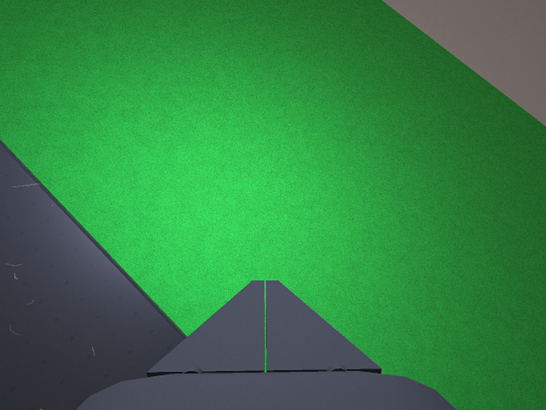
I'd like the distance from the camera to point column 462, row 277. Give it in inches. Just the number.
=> 57.1
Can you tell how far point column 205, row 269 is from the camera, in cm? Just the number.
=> 102.3
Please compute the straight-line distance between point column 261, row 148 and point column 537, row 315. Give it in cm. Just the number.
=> 206.3
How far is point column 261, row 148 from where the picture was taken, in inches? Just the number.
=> 55.8
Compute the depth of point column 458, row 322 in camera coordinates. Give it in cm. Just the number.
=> 129.9
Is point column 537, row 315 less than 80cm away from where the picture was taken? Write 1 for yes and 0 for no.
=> 0
